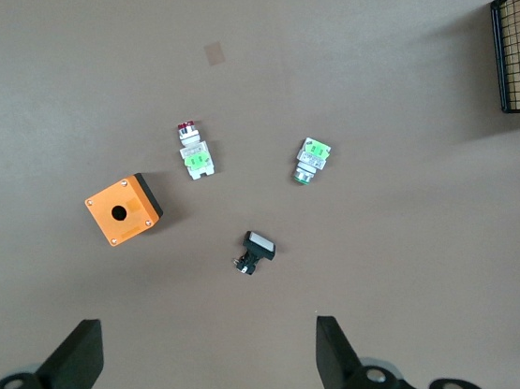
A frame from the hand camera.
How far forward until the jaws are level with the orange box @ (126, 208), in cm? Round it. 34 centimetres more.
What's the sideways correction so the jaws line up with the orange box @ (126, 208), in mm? Approximately 140 millimetres left.
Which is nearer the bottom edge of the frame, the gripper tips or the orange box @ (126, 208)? The gripper tips are closer to the bottom edge than the orange box @ (126, 208).
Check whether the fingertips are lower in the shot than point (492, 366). No.
